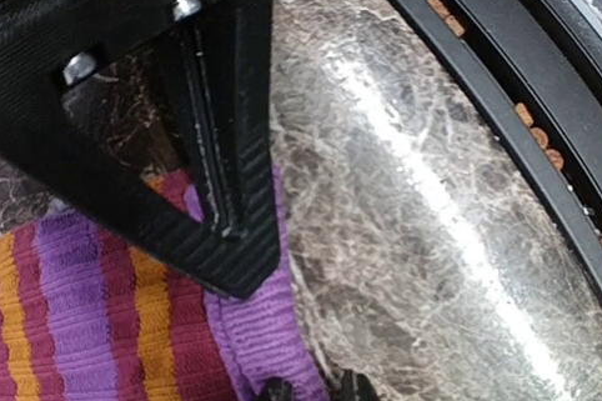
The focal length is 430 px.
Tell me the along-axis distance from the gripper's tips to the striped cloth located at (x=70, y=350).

approx. 0.9 cm

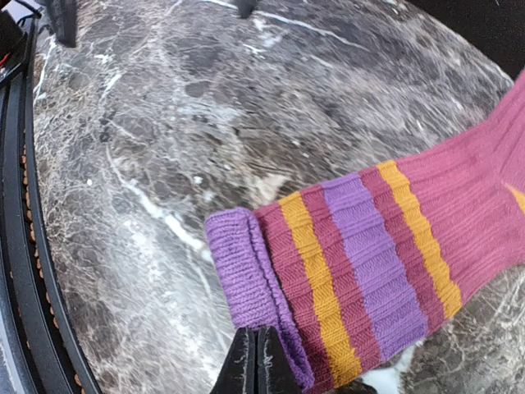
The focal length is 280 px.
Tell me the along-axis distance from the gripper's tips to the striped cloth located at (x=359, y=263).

approx. 2.1 cm

